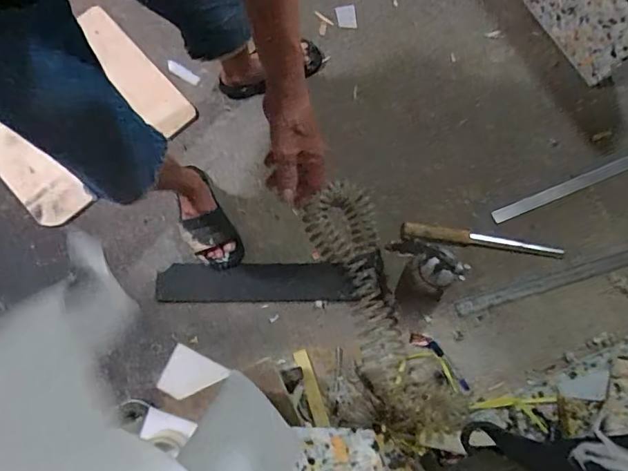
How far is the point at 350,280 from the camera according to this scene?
116.6cm

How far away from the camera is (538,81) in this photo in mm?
1238

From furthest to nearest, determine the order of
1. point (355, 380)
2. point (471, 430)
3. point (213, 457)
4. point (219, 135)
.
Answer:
point (219, 135) → point (355, 380) → point (471, 430) → point (213, 457)

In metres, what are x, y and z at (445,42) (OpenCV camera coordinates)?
(0.359, -0.526, 1.331)

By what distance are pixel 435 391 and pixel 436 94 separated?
0.75m

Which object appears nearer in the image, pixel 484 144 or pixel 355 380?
pixel 355 380

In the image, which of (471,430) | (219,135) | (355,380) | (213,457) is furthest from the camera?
(219,135)

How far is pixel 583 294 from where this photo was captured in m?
1.22

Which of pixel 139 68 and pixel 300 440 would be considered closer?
pixel 300 440

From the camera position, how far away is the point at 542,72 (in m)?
1.24

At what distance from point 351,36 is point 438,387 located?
916 millimetres

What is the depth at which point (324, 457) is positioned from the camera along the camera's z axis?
661 mm

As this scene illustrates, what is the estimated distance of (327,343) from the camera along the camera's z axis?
1139mm

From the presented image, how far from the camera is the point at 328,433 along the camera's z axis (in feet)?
2.26

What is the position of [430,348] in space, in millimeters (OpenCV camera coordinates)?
(273, 264, 1145)

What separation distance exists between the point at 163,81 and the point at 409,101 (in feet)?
2.11

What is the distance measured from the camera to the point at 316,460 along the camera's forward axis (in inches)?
25.77

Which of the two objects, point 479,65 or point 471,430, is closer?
point 471,430

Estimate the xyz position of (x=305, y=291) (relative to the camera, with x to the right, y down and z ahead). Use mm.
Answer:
(-20, 133, 1166)

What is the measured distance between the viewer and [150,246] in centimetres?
119.0

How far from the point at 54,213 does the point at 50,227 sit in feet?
0.12

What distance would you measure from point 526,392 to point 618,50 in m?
0.82

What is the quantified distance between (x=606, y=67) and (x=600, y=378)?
74.5 centimetres
